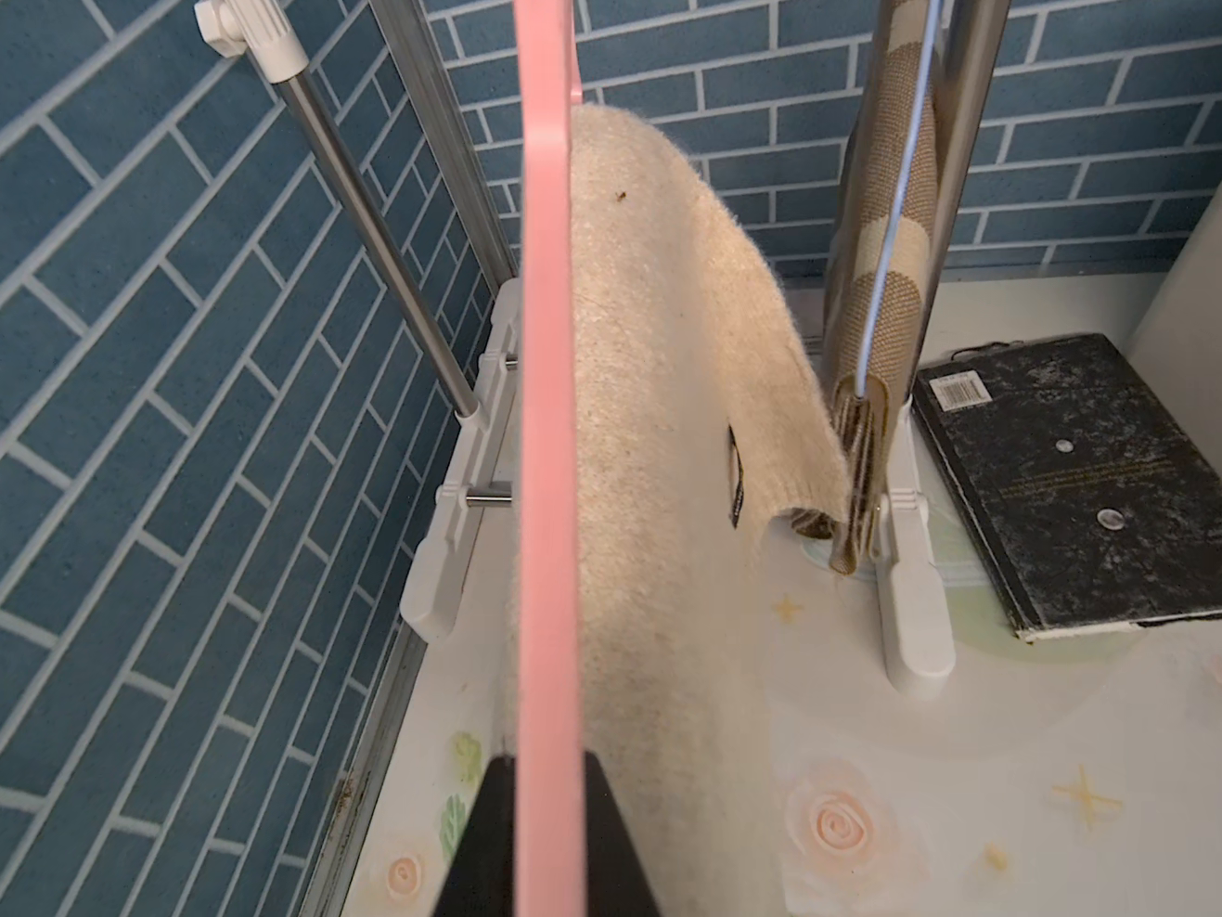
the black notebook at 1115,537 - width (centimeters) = 16.6
